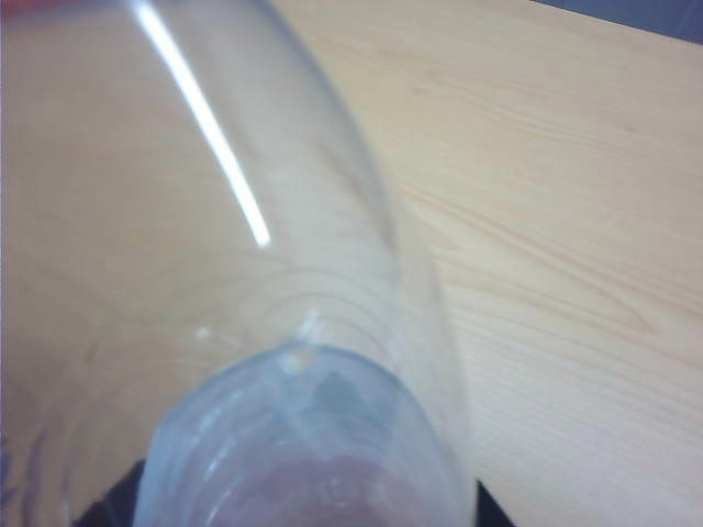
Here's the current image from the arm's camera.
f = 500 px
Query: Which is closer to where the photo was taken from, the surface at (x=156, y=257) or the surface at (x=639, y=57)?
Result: the surface at (x=156, y=257)
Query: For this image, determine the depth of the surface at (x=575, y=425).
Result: About 8.9 inches.
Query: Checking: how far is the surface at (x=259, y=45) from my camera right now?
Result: Looks like 17.4 inches.
